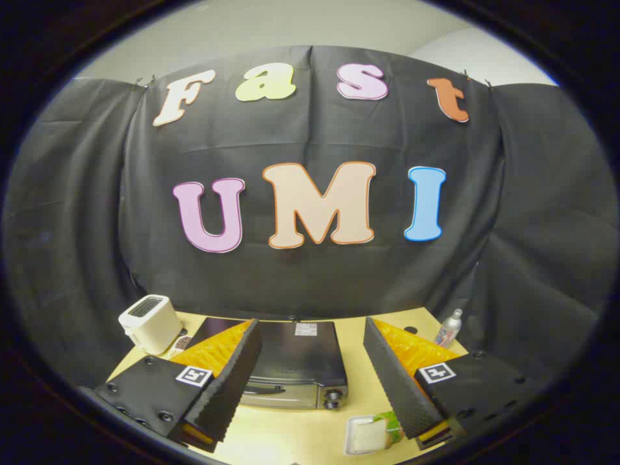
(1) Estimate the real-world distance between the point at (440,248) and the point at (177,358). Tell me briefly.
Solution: ~89.1 centimeters
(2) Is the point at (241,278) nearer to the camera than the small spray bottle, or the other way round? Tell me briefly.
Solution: It's the small spray bottle.
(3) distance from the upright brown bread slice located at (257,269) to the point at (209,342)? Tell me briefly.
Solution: I can't spot any upright brown bread slice.
